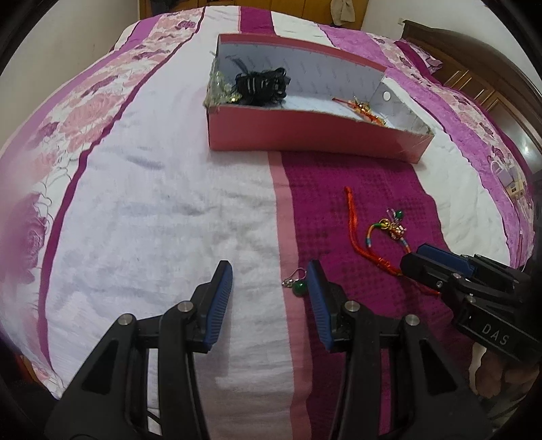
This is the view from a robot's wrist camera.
Between the spot at pixel column 203, row 224 and the spot at pixel column 390, row 97, which is at greater depth? Answer in a sentence.
Of the two, the spot at pixel column 203, row 224 and the spot at pixel column 390, row 97, the farther is the spot at pixel column 390, row 97.

In this image, is the spot at pixel column 313, row 365 over 2 inches away from the camera? Yes or no?
yes

how far is the spot at pixel column 313, row 365 from the spot at pixel column 329, row 43 in real life
Answer in a sentence.
The direct distance between the spot at pixel column 329, row 43 and the spot at pixel column 313, row 365 works out to 44.1 inches.

What is the depth value of the spot at pixel column 329, row 43? Answer in a sentence.
The distance between the lens and the spot at pixel column 329, row 43 is 27.5 inches.

